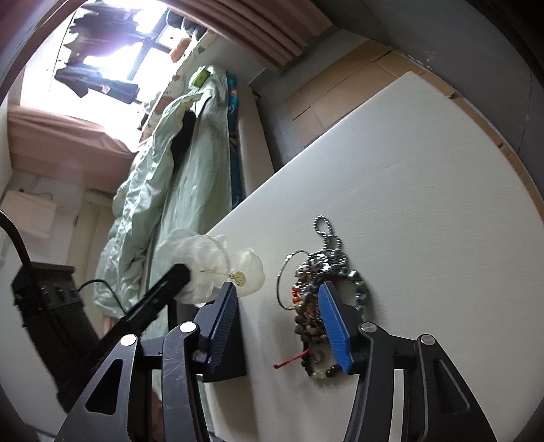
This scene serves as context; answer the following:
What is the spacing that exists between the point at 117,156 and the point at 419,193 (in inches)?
82.20

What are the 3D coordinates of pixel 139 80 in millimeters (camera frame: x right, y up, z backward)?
(-1513, 1714, -1482)

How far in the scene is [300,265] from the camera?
18.8 cm

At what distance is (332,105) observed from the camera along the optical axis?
0.772 meters

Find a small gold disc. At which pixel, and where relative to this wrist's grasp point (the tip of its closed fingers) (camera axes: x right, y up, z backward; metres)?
(240,278), offset (-0.029, 0.000, -0.039)

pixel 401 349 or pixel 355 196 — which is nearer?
pixel 401 349

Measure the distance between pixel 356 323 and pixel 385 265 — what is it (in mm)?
71

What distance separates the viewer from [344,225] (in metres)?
0.165

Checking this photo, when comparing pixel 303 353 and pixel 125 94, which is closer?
pixel 303 353

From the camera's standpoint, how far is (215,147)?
0.575 m

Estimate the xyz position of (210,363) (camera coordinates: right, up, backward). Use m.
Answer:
(-0.023, -0.047, -0.063)

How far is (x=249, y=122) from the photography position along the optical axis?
84.9 cm

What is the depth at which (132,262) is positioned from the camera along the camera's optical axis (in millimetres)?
775

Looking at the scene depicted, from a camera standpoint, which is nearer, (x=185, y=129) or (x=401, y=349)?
(x=401, y=349)

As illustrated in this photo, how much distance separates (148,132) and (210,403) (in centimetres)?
191.1

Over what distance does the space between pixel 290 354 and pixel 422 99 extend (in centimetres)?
26.1

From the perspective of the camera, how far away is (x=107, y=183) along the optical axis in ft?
5.340

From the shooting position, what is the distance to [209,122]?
629 mm
